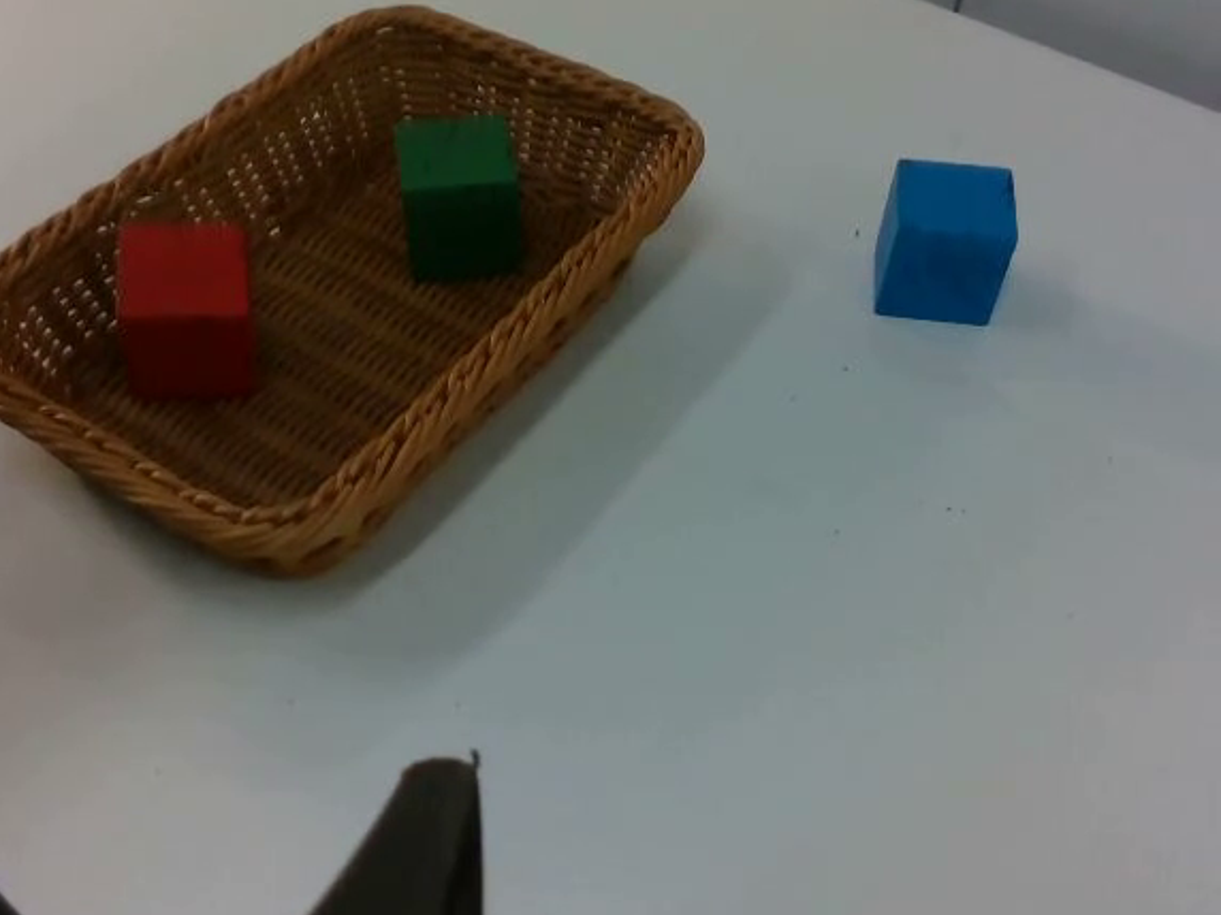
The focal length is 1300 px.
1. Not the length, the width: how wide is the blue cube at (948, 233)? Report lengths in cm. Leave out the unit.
5.5
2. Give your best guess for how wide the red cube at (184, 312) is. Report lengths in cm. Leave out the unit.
4.8
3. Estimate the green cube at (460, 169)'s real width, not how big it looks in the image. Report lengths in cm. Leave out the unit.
4.7
